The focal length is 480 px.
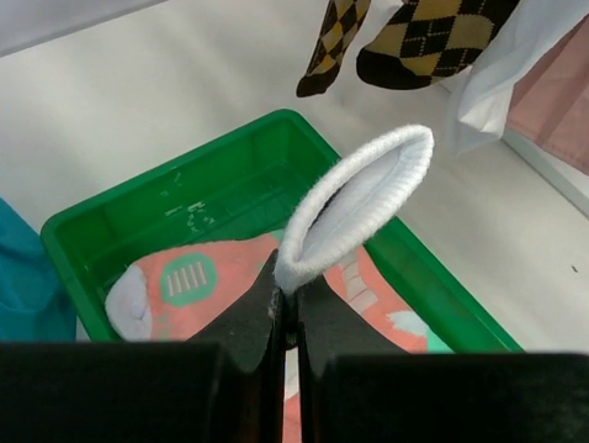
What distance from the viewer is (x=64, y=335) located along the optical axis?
38.7 cm

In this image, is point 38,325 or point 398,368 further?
point 38,325

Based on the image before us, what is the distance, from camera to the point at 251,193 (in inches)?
18.61

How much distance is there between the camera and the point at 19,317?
373 millimetres

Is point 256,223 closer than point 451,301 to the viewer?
No

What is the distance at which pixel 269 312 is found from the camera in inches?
3.79

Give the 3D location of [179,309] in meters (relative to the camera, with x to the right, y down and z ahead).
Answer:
(-0.092, 0.070, 0.390)

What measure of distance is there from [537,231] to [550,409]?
19.66 inches

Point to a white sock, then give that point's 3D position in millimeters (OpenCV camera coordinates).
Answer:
[367,198], at (20, -6, 131)

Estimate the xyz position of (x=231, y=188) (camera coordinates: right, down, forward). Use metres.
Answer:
(-0.062, -0.033, 0.472)

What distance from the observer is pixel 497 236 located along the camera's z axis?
0.472 meters

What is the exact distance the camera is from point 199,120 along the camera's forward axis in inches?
20.57

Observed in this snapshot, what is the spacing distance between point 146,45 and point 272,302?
0.564 m

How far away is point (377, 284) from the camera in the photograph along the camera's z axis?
423 millimetres

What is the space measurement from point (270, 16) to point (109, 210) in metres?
0.370

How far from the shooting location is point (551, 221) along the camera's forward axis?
48.5cm

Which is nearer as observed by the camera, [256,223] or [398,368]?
[398,368]

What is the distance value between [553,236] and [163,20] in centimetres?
52.4
